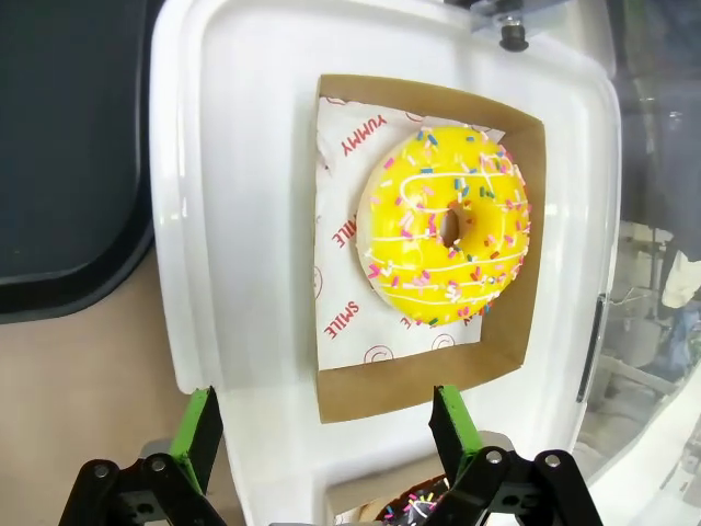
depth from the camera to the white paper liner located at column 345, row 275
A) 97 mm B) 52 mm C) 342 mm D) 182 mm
D) 182 mm

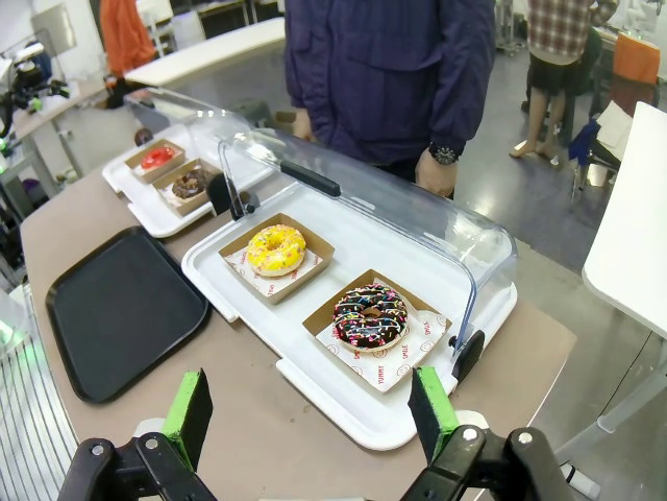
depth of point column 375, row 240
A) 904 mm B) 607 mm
B) 607 mm

